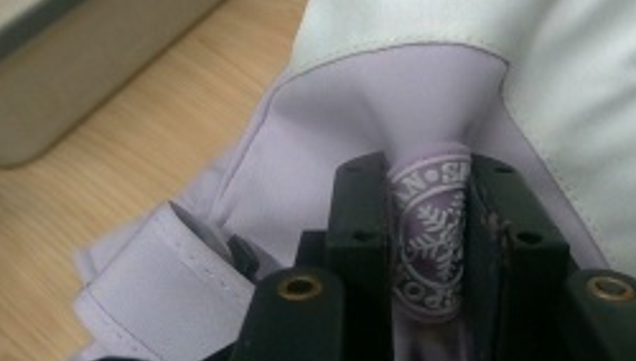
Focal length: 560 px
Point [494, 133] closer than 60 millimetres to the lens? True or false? False.
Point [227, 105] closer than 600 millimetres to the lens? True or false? True.
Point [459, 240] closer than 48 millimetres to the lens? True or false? False.
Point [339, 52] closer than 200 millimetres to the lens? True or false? True.
